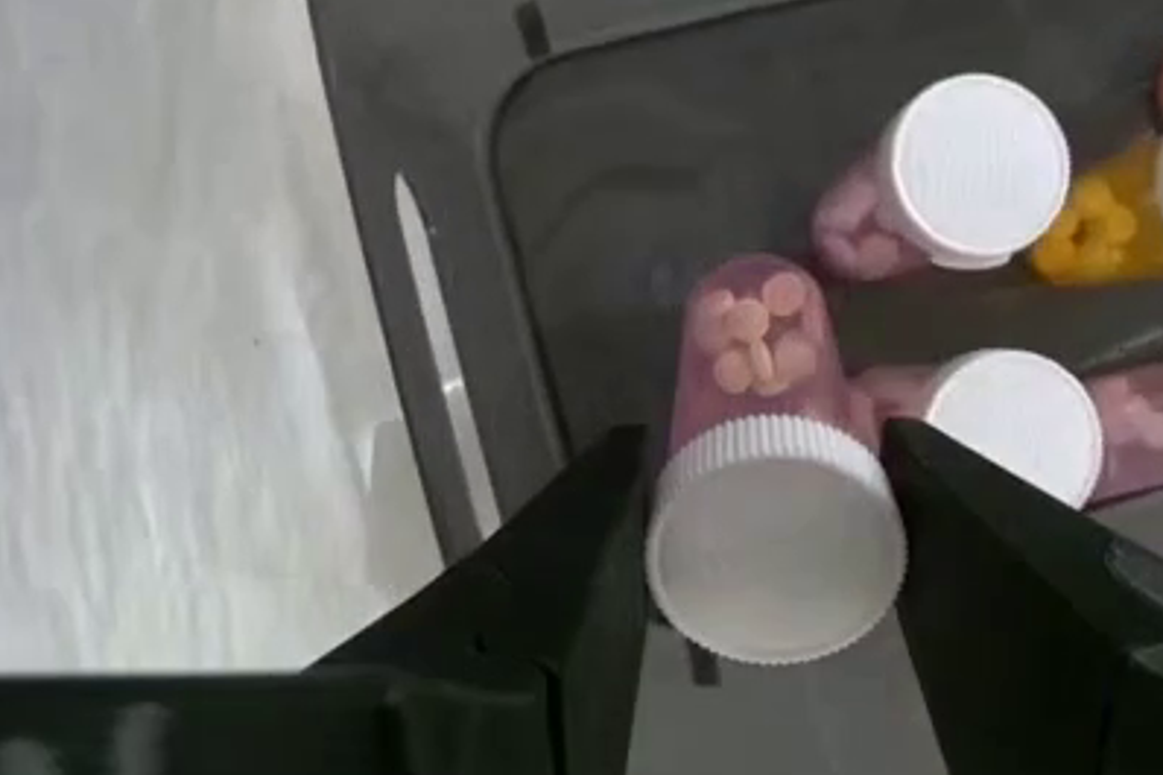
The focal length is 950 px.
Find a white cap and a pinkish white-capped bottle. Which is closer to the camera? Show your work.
White cap: pixel (778, 533), depth ~ 9.2 cm
Pinkish white-capped bottle: pixel (1000, 399), depth ~ 13.1 cm
Compare the depths: 9.2 < 13.1
Closer to the camera: white cap
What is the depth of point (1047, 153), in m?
0.13
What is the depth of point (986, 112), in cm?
13.0
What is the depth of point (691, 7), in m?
0.19
